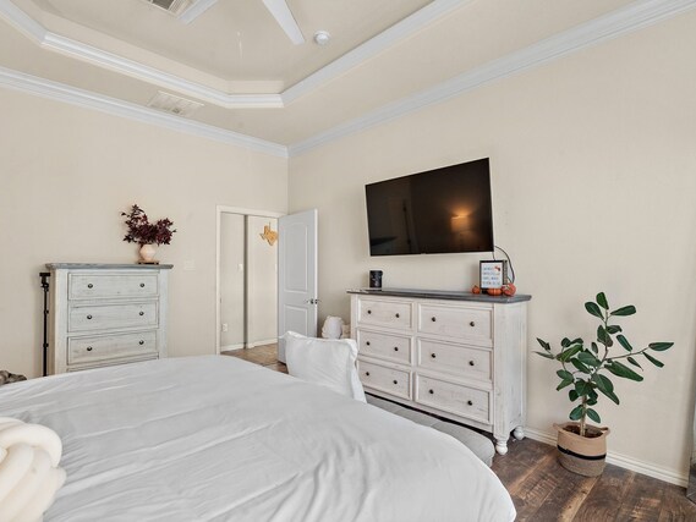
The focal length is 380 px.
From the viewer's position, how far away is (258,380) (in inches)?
66.6

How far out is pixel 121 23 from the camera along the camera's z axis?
282 cm

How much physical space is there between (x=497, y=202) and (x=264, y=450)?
2684mm

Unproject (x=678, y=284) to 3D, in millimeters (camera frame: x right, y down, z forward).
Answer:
(1972, 138, 2282)

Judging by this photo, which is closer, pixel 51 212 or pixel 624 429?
pixel 624 429

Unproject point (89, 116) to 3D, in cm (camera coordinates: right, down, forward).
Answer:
(-248, -139, 358)

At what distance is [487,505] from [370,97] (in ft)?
11.3

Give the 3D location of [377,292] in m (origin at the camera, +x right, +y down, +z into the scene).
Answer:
(0.26, 0.28, 3.35)

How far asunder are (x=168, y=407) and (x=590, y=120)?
304 cm

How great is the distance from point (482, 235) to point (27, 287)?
12.6ft

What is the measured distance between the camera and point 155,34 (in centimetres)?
296

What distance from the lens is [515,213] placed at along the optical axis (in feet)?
9.76

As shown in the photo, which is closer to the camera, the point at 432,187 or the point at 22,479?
the point at 22,479

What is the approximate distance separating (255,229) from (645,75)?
197 inches

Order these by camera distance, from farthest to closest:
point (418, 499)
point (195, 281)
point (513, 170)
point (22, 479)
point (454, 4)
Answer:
point (195, 281) → point (513, 170) → point (454, 4) → point (418, 499) → point (22, 479)

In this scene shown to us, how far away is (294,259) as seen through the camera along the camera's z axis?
15.5ft

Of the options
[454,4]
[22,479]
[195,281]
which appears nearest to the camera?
[22,479]

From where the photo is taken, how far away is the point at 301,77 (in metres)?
3.56

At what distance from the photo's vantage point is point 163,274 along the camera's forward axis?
3.53m

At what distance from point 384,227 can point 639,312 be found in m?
2.09

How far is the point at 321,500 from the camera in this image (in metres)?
0.83

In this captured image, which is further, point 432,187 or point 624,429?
point 432,187

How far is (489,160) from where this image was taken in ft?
10.2
